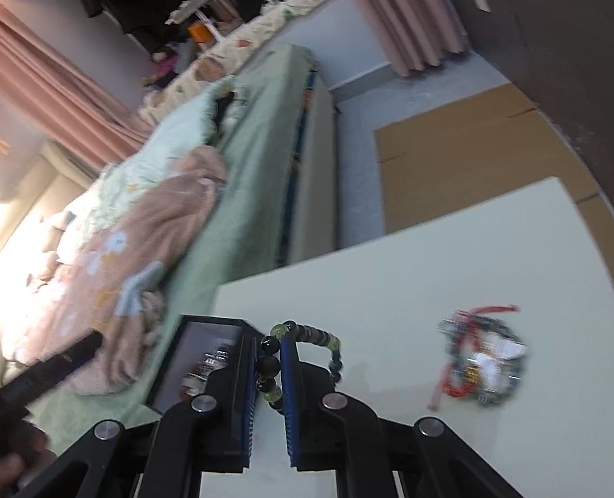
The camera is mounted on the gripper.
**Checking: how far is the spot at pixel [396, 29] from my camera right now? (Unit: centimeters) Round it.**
Roughly 117 cm

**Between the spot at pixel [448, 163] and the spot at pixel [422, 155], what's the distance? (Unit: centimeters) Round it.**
Roughly 12 cm

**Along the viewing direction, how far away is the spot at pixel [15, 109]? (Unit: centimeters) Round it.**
Roughly 160 cm

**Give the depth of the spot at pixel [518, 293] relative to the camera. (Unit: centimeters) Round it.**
Roughly 21 cm

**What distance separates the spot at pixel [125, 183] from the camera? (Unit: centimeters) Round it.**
Roughly 106 cm

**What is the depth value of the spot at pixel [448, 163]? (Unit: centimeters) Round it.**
Roughly 96 cm

